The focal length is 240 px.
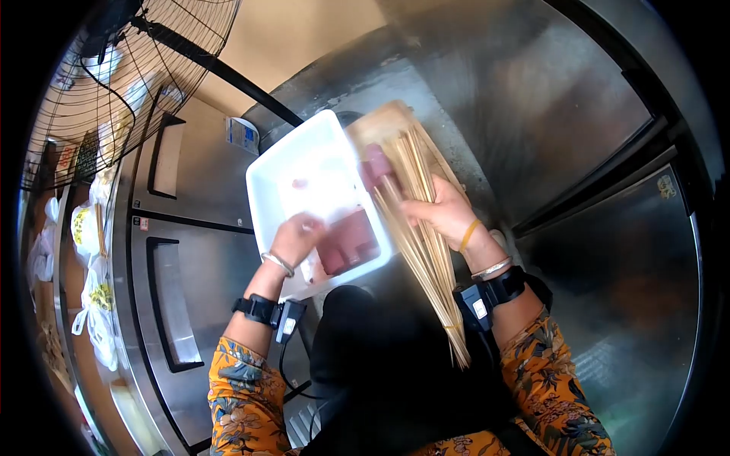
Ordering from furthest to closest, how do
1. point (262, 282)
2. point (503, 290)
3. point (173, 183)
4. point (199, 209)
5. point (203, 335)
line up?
point (199, 209) → point (173, 183) → point (203, 335) → point (262, 282) → point (503, 290)

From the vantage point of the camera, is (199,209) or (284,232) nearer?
(284,232)

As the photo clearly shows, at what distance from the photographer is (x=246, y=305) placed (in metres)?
0.28

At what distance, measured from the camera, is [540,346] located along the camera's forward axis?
214 millimetres

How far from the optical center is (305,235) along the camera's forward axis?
34.6 centimetres

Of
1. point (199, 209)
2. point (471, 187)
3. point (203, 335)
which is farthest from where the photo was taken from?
point (471, 187)

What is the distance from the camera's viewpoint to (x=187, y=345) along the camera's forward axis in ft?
1.21

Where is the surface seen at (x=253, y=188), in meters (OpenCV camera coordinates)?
(-0.296, -0.111, 0.511)

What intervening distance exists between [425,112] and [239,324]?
958 millimetres

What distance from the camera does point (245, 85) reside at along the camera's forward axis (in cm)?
45.8

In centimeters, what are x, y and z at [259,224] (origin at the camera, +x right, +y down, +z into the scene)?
(-26.3, -2.0, 48.9)

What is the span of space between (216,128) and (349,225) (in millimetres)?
747

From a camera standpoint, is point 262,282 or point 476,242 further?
point 262,282

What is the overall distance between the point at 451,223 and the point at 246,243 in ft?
2.08

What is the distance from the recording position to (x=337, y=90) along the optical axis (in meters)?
1.03

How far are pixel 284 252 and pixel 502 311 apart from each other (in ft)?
1.01

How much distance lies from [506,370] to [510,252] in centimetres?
55.9

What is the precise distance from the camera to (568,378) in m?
0.16

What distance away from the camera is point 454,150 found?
822 mm

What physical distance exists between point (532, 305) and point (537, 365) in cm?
8.1

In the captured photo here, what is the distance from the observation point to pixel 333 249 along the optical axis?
0.45m

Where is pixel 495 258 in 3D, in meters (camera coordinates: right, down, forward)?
(0.145, 0.030, 0.254)
